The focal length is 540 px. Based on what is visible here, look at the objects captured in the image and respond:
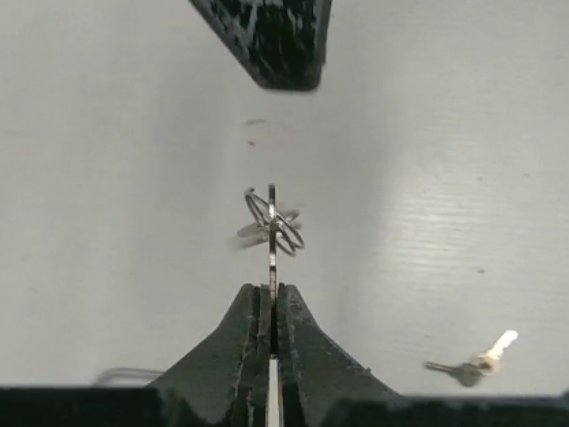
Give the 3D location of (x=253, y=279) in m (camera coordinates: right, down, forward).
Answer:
(-0.022, 0.048, 0.385)

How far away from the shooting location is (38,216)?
0.431 metres

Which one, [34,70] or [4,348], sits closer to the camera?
[4,348]

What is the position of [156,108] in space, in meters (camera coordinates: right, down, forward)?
(-0.101, -0.082, 0.424)

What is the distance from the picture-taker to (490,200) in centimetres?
35.9

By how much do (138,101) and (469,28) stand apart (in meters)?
0.254

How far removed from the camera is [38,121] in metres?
0.446

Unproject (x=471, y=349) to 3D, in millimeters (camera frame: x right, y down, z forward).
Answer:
(121, 88, 346)

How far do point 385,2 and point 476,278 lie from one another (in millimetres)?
209

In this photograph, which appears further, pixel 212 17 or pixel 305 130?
pixel 305 130

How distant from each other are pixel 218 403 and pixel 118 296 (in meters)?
0.358

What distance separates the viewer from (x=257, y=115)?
0.405 m

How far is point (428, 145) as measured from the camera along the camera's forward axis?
1.227 feet

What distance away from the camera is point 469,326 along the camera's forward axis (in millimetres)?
349

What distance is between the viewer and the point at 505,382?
0.338 metres

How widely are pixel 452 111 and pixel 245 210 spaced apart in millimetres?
161

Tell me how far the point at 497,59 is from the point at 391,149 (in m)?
0.094

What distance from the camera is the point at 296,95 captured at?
0.401m

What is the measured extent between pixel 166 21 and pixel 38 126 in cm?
13.8

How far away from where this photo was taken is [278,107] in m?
0.402

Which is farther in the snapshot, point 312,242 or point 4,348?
point 4,348

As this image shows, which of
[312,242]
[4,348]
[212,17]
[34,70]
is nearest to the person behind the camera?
[212,17]

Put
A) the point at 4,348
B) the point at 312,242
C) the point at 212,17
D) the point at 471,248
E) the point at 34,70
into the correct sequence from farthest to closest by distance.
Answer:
the point at 34,70 > the point at 4,348 > the point at 312,242 > the point at 471,248 > the point at 212,17
